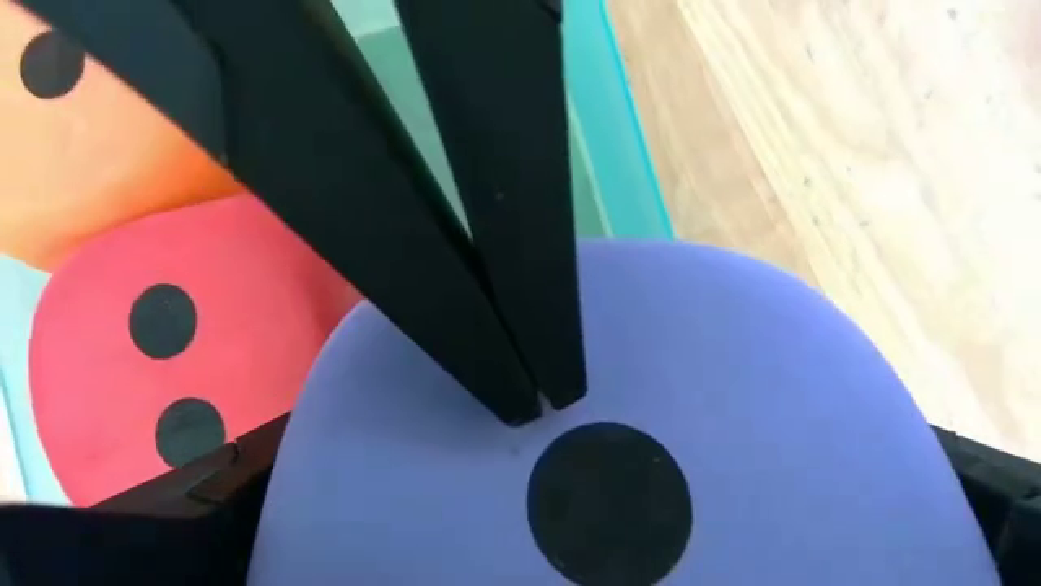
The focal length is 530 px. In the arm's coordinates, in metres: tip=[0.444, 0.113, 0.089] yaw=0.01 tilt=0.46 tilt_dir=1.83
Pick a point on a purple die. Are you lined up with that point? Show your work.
Purple die: pixel (649, 375)
Where the gripper would land: (573, 390)
Error right in the picture ≈ 0.011 m
Error up in the picture ≈ 0.005 m
Picture right, in the arm's axes = (cos(yaw), sin(yaw)) = (cos(0.01), sin(0.01)) = (1.000, 0.010)
Picture up, in the arm's axes = (-sin(yaw), cos(yaw)) = (-0.010, 1.000)
Move = error right × picture right + error up × picture up = 0.011 × (1.000, 0.010) + 0.005 × (-0.010, 1.000) = (0.011, 0.005) m
New position = tip + move = (0.444, 0.113) + (0.011, 0.005) = (0.455, 0.118) m
Distance to move = √(0.011² + 0.005²) = 0.012 m
Lined up (within 0.02 m)? 0.012 < 0.02, so yes
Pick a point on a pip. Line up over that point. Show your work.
Pip: pixel (610, 497)
Where the gripper would land: (573, 390)
Error right in the picture ≈ 0.006 m
Error up in the picture ≈ -0.009 m
Picture right, in the arm's axes = (cos(yaw), sin(yaw)) = (cos(0.01), sin(0.01)) = (1.000, 0.010)
Picture up, in the arm's axes = (-sin(yaw), cos(yaw)) = (-0.010, 1.000)
Move = error right × picture right + error up × picture up = 0.006 × (1.000, 0.010) + (-0.009) × (-0.010, 1.000) = (0.006, -0.009) m
New position = tip + move = (0.444, 0.113) + (0.006, -0.009) = (0.450, 0.104) m
Distance to move = √(0.006² + (-0.009)²) = 0.011 m
Lined up to begin with (within 0.02 m)? 0.011 < 0.02, so yes
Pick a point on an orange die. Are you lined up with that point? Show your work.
Orange die: pixel (91, 155)
Where the gripper would land: (573, 390)
Error right in the picture ≈ -0.118 m
Error up in the picture ≈ 0.056 m
Picture right, in the arm's axes = (cos(yaw), sin(yaw)) = (cos(0.01), sin(0.01)) = (1.000, 0.010)
Picture up, in the arm's axes = (-sin(yaw), cos(yaw)) = (-0.010, 1.000)
Move = error right × picture right + error up × picture up = -0.118 × (1.000, 0.010) + 0.056 × (-0.010, 1.000) = (-0.119, 0.055) m
New position = tip + move = (0.444, 0.113) + (-0.119, 0.055) = (0.325, 0.168) m
Distance to move = √((-0.119)² + 0.055²) = 0.131 m
Lined up (within 0.02 m)? 0.131 ≥ 0.02, so no
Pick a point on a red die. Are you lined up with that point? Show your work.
Red die: pixel (155, 349)
Where the gripper would land: (573, 390)
Error right in the picture ≈ -0.103 m
Error up in the picture ≈ 0.009 m
Picture right, in the arm's axes = (cos(yaw), sin(yaw)) = (cos(0.01), sin(0.01)) = (1.000, 0.010)
Picture up, in the arm's axes = (-sin(yaw), cos(yaw)) = (-0.010, 1.000)
Move = error right × picture right + error up × picture up = -0.103 × (1.000, 0.010) + 0.009 × (-0.010, 1.000) = (-0.103, 0.008) m
New position = tip + move = (0.444, 0.113) + (-0.103, 0.008) = (0.341, 0.121) m
Distance to move = √((-0.103)² + 0.008²) = 0.103 m
Lined up (within 0.02 m)? 0.103 ≥ 0.02, so no
